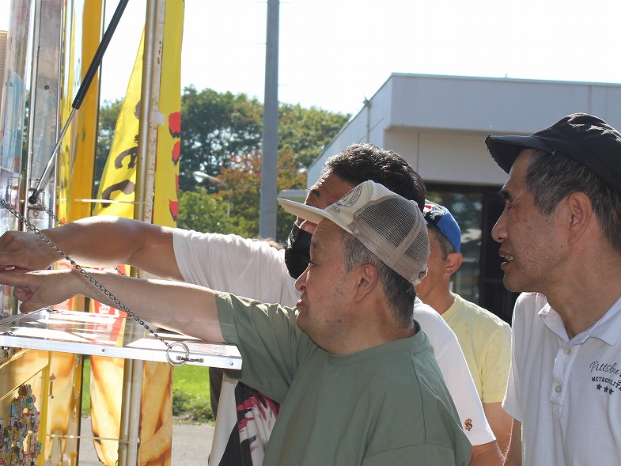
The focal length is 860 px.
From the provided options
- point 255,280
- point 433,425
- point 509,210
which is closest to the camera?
point 433,425

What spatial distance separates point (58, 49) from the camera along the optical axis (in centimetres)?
294

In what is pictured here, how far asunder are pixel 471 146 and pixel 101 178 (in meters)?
7.53

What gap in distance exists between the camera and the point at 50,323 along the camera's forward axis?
7.28ft

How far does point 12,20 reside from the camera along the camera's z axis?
8.10 feet

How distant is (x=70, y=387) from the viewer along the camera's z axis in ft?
11.6

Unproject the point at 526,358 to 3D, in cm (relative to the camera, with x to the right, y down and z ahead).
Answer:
(58, 34, 234)

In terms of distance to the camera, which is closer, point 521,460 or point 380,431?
point 380,431

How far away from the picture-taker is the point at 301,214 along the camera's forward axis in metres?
2.22

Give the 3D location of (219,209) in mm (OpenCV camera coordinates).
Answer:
(-2347, -611, 21987)

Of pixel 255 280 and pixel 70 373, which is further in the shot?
pixel 70 373

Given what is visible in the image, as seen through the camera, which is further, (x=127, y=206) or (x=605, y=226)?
(x=127, y=206)

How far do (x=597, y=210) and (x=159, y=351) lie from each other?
3.49 ft

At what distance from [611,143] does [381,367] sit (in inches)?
29.8

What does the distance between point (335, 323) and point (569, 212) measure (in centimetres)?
60

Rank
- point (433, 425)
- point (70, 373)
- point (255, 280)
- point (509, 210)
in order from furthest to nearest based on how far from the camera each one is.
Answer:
1. point (70, 373)
2. point (255, 280)
3. point (509, 210)
4. point (433, 425)

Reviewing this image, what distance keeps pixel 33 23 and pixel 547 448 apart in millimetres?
1988

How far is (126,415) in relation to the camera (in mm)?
3327

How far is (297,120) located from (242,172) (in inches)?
1024

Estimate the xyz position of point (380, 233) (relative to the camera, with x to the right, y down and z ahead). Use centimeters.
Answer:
(16, 0, 202)

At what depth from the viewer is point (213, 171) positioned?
166 ft

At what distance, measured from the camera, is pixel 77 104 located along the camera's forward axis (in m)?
3.14

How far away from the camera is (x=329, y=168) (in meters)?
2.64
